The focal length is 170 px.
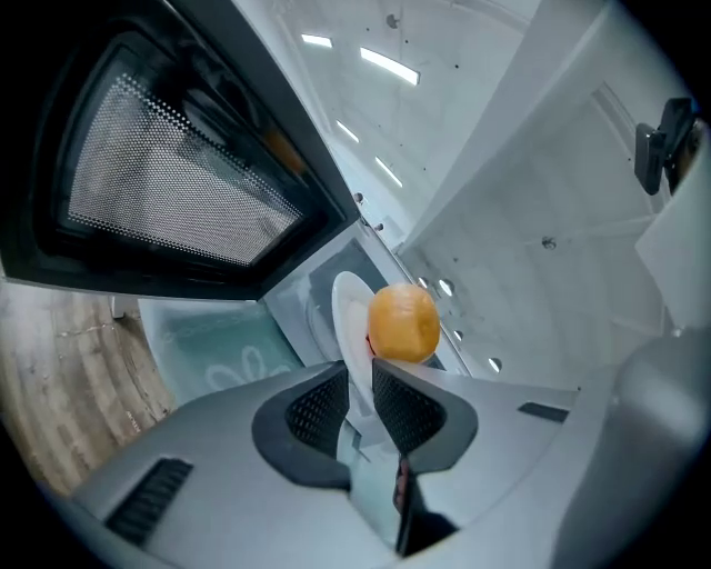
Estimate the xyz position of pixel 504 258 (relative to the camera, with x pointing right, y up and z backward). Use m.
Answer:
(2.763, 0.421, -2.506)

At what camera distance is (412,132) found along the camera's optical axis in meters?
2.654

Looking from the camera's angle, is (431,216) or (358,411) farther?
(431,216)

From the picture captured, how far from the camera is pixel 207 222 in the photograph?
0.123m

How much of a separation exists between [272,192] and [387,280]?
19.5cm

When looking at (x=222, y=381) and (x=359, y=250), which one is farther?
(x=359, y=250)

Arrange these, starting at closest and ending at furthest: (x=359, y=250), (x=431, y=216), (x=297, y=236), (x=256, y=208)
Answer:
(x=256, y=208) < (x=297, y=236) < (x=359, y=250) < (x=431, y=216)

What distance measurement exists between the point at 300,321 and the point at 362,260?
0.157 m

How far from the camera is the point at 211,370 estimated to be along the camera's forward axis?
0.155 metres

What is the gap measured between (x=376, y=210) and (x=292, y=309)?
4795mm

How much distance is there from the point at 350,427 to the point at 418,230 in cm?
338.8

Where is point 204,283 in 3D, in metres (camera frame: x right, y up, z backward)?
(-0.196, -0.004, -0.174)

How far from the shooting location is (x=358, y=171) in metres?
4.447

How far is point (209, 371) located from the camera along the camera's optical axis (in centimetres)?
15.1

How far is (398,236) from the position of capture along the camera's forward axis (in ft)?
15.358

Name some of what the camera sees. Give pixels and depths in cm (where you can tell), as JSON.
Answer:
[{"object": "plate", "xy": [346, 323]}, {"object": "food", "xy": [402, 323], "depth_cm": 11.9}]

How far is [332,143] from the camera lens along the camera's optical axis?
4.350 meters

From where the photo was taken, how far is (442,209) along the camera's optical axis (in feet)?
6.269
